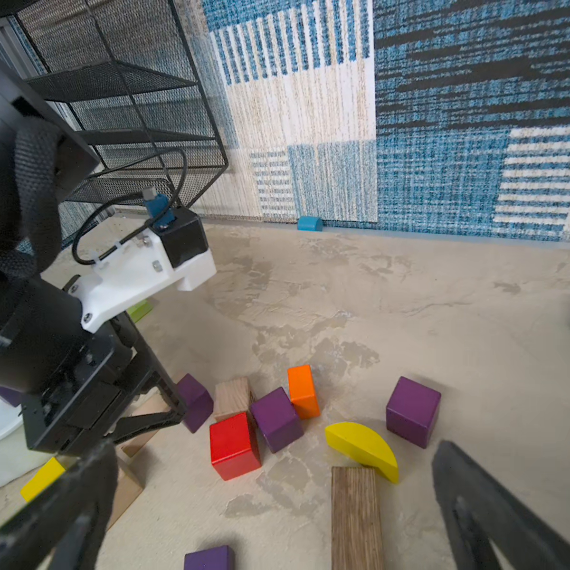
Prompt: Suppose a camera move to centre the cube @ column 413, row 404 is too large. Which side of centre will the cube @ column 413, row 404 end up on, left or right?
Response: left

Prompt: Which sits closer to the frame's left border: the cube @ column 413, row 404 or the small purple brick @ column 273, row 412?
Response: the small purple brick

